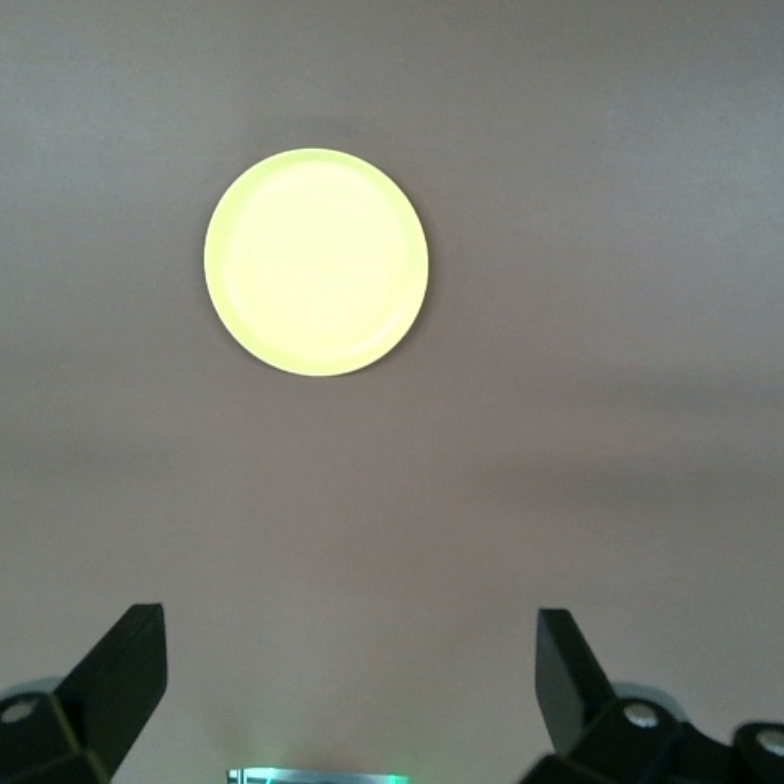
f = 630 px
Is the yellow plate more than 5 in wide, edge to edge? Yes
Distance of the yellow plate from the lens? Roughly 21.0 in
